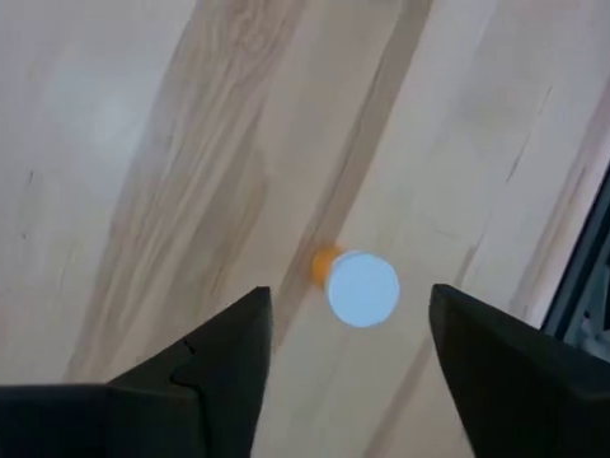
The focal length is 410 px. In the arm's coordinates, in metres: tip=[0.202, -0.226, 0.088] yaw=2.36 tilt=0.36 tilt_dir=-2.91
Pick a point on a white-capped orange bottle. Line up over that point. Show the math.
White-capped orange bottle: pixel (356, 286)
Going straight down, the gripper lands at: (319, 280)
Gap right in the picture ≈ 0.013 m
Gap up in the picture ≈ -0.003 m
Picture right, in the arm's axes = (cos(yaw), sin(yaw)) = (cos(2.36), sin(2.36)) = (-0.710, 0.704)
Picture up, in the arm's axes = (-sin(yaw), cos(yaw)) = (-0.704, -0.710)
Move = gap right × picture right + gap up × picture up = 0.013 × (-0.710, 0.704) + (-0.003) × (-0.704, -0.710) = (-0.007, 0.011) m
Goal = tip + move = (0.202, -0.226) + (-0.007, 0.011) = (0.195, -0.215) m
Length of the move = √((-0.007)² + 0.011²) = 0.013 m
Lined up before the move (within 0.02 m)? 0.013 < 0.02, so yes
